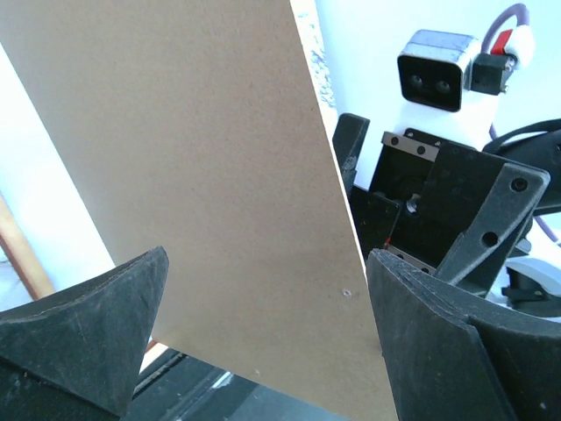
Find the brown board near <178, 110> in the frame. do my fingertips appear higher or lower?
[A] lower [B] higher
[A] lower
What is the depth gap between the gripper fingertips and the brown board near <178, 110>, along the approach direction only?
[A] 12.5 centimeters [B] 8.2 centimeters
[B] 8.2 centimeters
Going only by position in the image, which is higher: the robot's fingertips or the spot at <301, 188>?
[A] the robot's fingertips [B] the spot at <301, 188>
[B] the spot at <301, 188>
